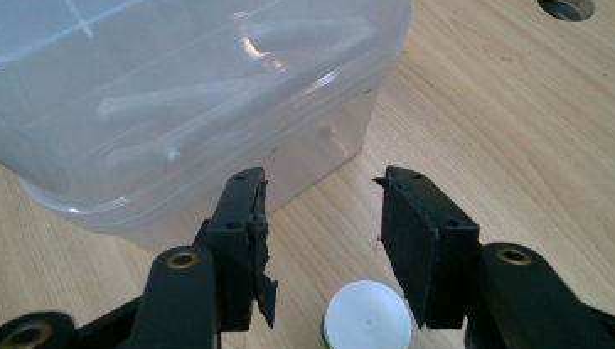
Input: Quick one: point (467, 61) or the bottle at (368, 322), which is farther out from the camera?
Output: point (467, 61)
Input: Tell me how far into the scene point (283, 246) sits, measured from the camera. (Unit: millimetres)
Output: 240 mm
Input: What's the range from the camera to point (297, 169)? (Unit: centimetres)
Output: 22.1 cm
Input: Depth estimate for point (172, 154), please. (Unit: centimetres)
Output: 13.6 cm
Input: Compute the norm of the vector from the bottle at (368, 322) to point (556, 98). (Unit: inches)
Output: 9.7 in
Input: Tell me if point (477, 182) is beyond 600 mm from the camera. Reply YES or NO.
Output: NO
